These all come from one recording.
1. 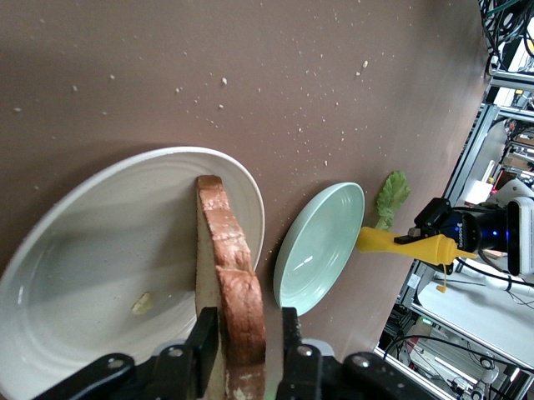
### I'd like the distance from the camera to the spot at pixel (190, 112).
It's roughly 21.5 cm from the lens.

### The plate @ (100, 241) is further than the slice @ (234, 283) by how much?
3.2 cm more distance.

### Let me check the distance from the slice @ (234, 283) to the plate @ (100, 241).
Around 8.9 cm.

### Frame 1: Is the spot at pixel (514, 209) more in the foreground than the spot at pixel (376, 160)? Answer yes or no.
Yes

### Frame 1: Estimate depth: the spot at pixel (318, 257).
The depth is 47.0 cm.

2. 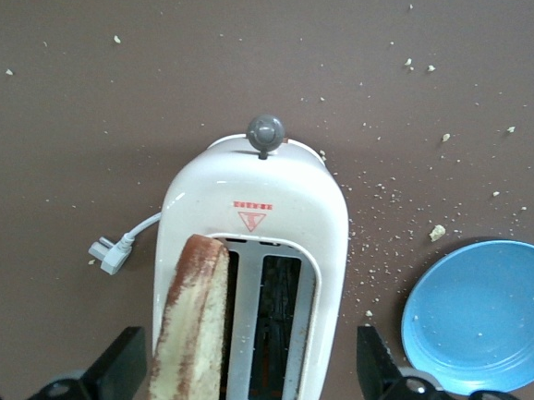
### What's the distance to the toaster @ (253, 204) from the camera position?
22.1 cm.

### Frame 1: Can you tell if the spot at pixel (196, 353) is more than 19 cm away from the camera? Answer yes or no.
No

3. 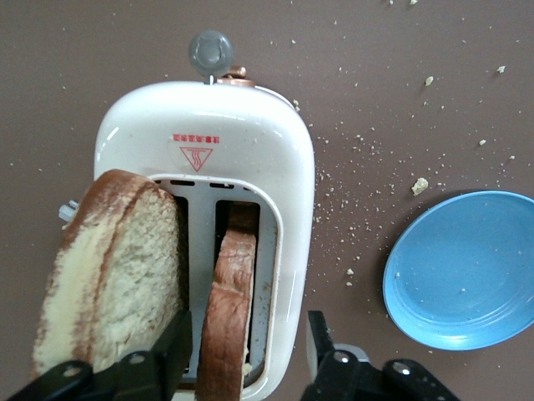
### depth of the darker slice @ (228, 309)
I'd say 13.6 cm.

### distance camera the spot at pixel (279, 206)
Roughly 18.0 cm.

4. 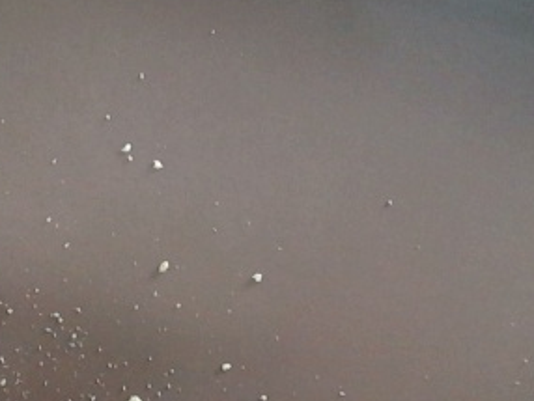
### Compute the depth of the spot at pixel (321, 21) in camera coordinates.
It's 53.6 cm away.

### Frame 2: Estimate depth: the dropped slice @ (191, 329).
Looks like 15.2 cm.

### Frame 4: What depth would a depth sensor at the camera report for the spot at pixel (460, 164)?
Roughly 56.3 cm.

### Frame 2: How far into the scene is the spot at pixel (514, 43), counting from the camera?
Somewhere near 34.2 cm.

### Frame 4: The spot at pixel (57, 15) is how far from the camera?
48.8 cm.

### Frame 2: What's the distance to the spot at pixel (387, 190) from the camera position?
Approximately 38.2 cm.

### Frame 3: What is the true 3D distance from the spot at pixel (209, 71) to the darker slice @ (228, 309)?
That's roughly 12.4 cm.

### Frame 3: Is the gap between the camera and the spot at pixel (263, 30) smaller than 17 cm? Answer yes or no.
No

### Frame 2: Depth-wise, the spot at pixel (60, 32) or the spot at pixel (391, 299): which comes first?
I'd say the spot at pixel (60, 32).

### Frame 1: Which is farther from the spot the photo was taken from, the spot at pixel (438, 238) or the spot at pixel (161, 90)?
My answer is the spot at pixel (438, 238).

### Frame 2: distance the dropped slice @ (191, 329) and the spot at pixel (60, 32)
Around 34.0 cm.

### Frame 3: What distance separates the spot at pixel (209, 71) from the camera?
17.4 cm, roughly.

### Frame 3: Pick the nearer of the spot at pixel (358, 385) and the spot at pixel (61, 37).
That would be the spot at pixel (358, 385).

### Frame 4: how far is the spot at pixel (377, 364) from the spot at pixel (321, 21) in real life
That's roughly 25.2 cm.

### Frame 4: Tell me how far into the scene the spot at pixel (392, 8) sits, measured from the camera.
55.0 cm from the camera.

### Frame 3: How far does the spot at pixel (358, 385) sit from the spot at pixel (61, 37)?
It's about 36.4 cm.

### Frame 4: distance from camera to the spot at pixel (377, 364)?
Roughly 54.7 cm from the viewpoint.

